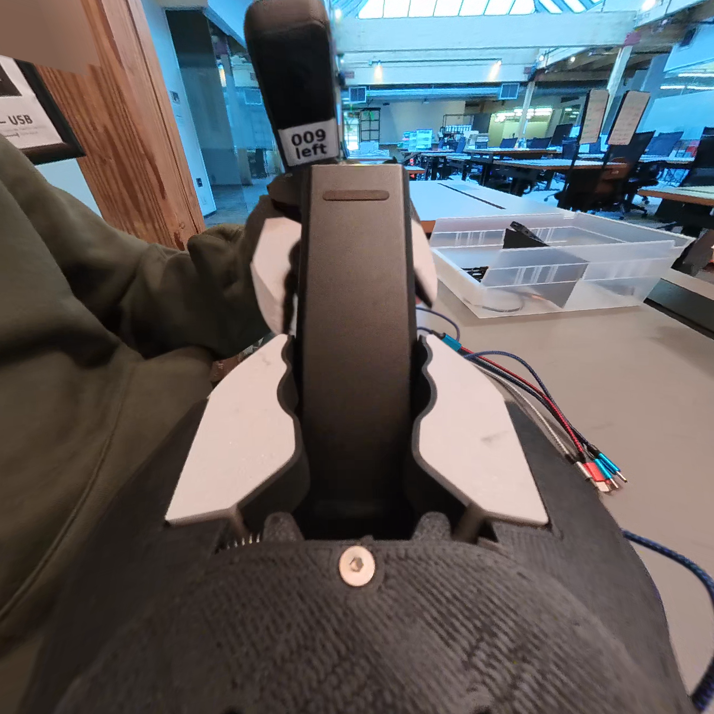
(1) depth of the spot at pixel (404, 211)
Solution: 13.3 centimetres
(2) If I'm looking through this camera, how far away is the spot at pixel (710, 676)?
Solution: 14.0 centimetres
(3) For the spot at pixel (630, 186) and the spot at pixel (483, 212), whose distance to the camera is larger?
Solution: the spot at pixel (630, 186)
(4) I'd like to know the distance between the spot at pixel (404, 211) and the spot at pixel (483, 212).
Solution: 92.0 centimetres
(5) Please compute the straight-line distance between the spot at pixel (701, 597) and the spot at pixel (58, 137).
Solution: 98.2 centimetres
